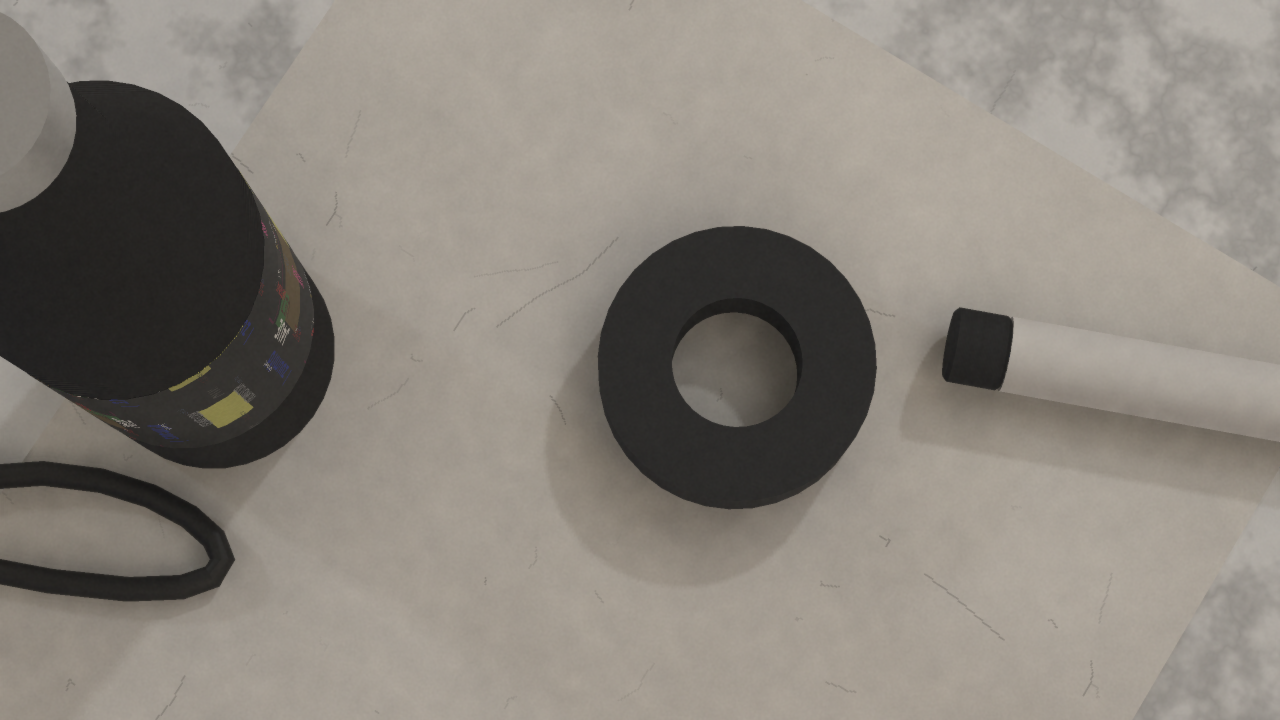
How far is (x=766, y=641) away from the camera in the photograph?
57.6cm

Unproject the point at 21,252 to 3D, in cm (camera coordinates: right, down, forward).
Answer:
(-10.6, -1.9, 40.0)

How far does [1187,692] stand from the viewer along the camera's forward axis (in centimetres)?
57.5

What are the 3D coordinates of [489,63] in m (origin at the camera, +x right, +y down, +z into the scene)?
(-0.039, -0.077, 0.601)

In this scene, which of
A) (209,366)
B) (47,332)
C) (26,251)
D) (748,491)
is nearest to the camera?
(26,251)

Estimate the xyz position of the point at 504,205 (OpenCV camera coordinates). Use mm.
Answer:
(-35, -39, 594)

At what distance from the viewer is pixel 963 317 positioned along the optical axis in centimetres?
57.3

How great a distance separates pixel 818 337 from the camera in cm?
57.0

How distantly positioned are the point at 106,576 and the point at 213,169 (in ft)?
0.539

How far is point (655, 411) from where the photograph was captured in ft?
1.858

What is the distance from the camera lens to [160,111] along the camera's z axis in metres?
0.442

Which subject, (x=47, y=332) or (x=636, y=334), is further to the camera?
(x=636, y=334)

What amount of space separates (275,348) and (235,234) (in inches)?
2.54

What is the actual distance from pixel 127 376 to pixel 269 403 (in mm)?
89

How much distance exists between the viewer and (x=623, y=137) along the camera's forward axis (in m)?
0.598

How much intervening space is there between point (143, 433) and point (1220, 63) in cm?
28.9

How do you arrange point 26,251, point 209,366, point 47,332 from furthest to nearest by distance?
point 209,366 → point 47,332 → point 26,251

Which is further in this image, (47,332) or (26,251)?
(47,332)

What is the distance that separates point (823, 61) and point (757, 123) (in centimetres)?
2.4

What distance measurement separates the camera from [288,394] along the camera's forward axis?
1.789 feet

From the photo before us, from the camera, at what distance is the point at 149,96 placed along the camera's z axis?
449 mm

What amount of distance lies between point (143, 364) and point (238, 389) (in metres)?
0.059
